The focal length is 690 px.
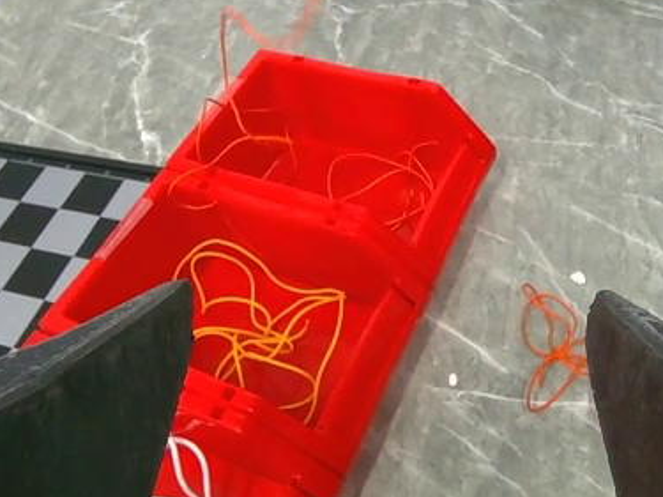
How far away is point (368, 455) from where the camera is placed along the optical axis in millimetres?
394

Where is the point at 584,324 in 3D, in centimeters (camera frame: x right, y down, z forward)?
(15.5, 4.7, 41.2)

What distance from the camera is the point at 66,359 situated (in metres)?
0.105

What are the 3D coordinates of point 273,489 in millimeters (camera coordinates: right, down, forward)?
(-30, 129, 382)

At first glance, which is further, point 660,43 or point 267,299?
point 660,43

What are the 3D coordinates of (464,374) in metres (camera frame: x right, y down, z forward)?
(0.079, 0.075, 0.409)

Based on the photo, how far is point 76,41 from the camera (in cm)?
68.5

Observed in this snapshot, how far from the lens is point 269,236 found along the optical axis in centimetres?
42.9

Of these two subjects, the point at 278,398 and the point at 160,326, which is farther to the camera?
the point at 278,398

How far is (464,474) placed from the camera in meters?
0.376

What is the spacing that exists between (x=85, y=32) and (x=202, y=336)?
1.277ft

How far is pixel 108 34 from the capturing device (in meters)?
0.684

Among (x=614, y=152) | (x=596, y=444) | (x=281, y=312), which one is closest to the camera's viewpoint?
(x=596, y=444)

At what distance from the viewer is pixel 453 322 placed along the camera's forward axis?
431mm

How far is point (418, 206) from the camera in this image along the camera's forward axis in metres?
0.486

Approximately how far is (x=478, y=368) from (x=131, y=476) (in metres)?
0.312

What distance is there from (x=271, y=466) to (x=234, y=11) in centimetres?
46.3

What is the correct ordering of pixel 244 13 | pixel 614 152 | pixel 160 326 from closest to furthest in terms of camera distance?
pixel 160 326
pixel 614 152
pixel 244 13

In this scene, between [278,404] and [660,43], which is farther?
[660,43]

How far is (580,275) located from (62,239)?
356 millimetres

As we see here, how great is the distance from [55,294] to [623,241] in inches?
14.82

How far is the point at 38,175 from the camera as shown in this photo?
0.552 metres
